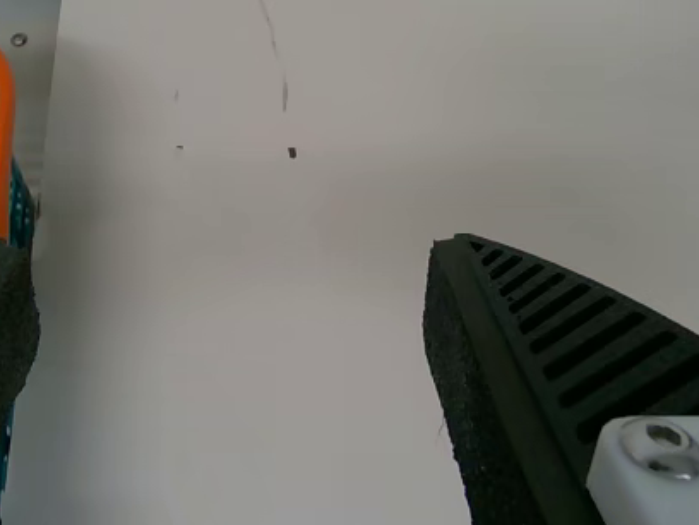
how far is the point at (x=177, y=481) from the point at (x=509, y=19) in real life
~30.2 centimetres

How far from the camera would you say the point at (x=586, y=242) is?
~34.1 centimetres

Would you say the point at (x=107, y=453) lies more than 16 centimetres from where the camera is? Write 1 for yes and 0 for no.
1

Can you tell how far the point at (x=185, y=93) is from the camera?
~34.7 centimetres

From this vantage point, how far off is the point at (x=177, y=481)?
~28.2 centimetres

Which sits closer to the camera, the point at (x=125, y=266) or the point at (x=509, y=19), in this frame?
The point at (x=125, y=266)

